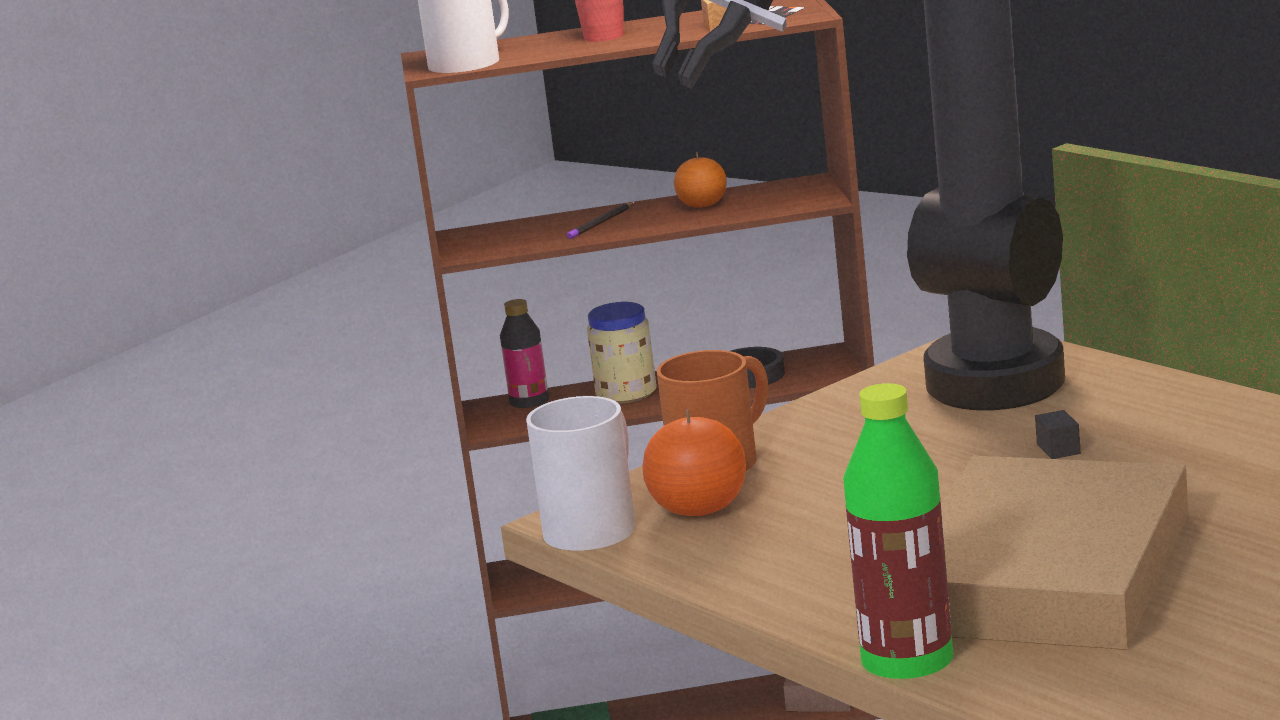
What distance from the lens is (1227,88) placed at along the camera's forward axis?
5.13 metres

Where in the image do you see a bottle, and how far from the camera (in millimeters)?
(896, 543), 1615 millimeters

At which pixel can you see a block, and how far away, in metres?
[1057, 434], 1.950 metres

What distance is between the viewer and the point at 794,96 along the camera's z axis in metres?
5.82

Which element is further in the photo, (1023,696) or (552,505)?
(552,505)

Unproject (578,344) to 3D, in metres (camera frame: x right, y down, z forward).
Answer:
(-0.123, -0.031, 5.041)

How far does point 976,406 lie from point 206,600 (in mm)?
2279

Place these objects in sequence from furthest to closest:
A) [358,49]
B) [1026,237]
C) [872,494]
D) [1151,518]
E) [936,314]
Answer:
[358,49]
[936,314]
[1026,237]
[1151,518]
[872,494]

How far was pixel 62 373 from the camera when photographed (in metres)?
5.22

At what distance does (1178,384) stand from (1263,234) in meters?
0.17

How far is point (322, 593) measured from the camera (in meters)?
4.06

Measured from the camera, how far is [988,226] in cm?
202.5

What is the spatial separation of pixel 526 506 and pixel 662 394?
7.625ft

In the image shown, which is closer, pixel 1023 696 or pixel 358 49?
pixel 1023 696

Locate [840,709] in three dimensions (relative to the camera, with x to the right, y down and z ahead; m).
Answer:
(0.276, 0.480, 3.470)

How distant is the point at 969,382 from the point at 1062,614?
42.8 centimetres

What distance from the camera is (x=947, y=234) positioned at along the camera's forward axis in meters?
2.04

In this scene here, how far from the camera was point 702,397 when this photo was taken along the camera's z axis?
1.97 m

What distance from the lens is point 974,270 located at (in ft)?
6.67
